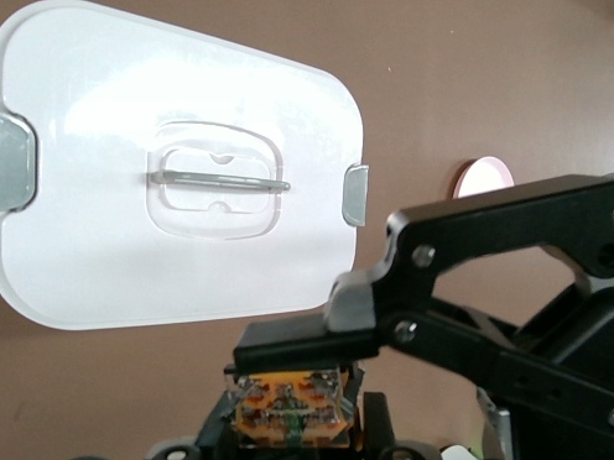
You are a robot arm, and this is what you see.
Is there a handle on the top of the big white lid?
Yes, a grey handle runs across the middle of the lid.
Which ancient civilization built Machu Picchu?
The Inca.
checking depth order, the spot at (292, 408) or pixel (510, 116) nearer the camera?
The spot at (292, 408) is closer.
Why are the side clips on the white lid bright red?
They aren't red; they're grey.
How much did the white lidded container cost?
I can't tell its price from a photo.
